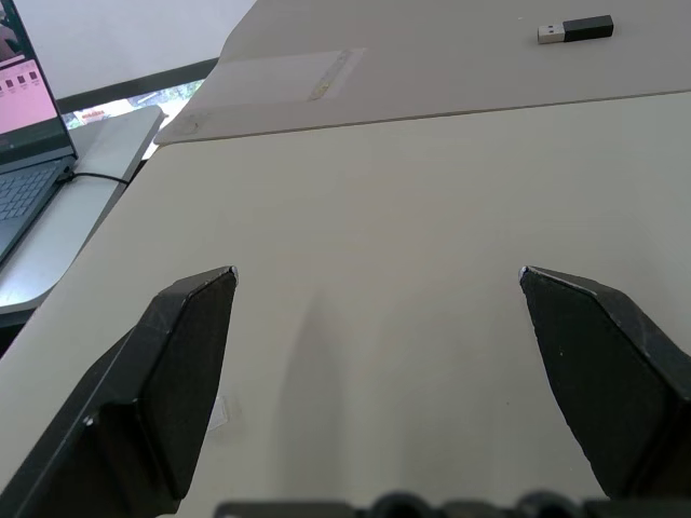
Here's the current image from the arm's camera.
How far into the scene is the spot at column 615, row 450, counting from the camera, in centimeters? Maybe 7.0 centimeters.
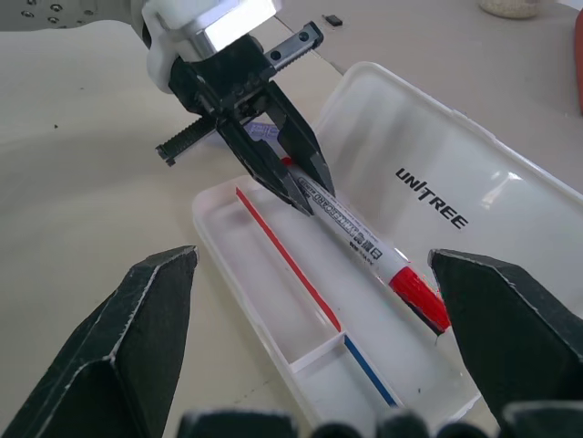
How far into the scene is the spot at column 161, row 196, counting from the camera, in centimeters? Maybe 27.3 centimeters.
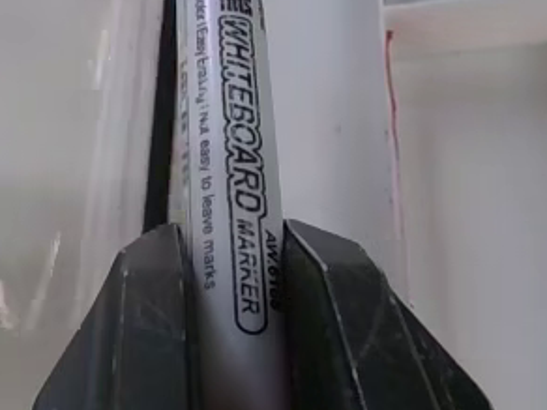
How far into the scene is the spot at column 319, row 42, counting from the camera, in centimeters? Maybe 16.7 centimeters.
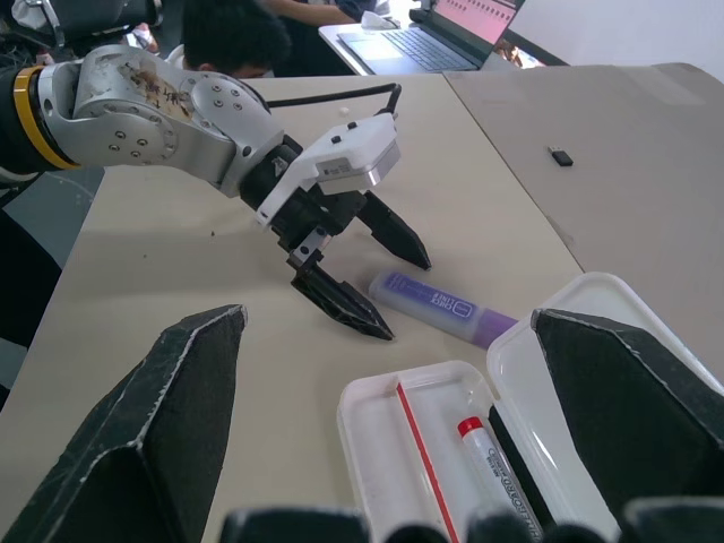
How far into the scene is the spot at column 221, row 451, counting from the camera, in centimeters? Maybe 8.4 centimeters.
